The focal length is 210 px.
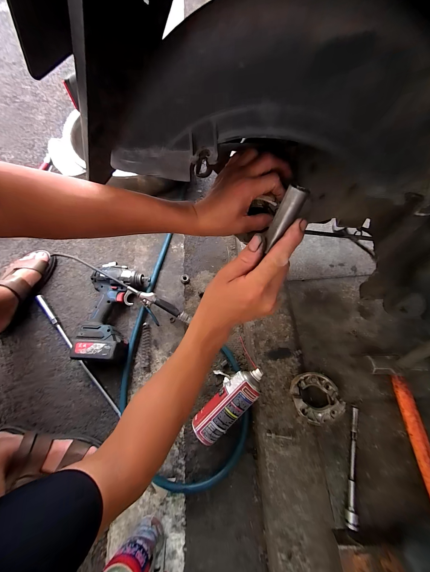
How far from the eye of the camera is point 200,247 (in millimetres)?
675

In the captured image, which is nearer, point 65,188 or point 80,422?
point 65,188

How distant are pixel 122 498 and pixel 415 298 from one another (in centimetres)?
39.1

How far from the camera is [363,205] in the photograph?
360 millimetres

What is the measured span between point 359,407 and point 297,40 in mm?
598

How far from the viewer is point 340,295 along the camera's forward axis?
560mm

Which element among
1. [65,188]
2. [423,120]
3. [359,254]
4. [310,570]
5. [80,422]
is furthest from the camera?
[359,254]

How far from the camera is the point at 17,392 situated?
1.709 feet

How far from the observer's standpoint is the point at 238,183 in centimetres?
28.9

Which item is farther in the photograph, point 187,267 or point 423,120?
point 187,267

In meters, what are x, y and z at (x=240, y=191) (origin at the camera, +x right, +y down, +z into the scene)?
(0.035, -0.128, 0.288)

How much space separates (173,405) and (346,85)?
0.37m

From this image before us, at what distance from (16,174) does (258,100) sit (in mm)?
259

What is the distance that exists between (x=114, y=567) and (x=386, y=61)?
647 mm

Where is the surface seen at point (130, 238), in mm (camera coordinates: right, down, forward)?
(-268, -153, 677)

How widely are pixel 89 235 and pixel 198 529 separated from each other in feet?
1.95

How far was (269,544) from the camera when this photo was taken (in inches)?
15.80

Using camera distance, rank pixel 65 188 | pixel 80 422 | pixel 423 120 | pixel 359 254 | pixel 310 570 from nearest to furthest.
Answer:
1. pixel 423 120
2. pixel 65 188
3. pixel 310 570
4. pixel 80 422
5. pixel 359 254

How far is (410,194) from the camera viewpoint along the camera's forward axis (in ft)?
0.76

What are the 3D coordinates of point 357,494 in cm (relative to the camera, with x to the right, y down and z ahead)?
(27.8, 40.7, 41.4)

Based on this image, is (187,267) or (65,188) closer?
(65,188)

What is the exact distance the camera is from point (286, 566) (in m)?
0.37

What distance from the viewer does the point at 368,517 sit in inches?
15.37
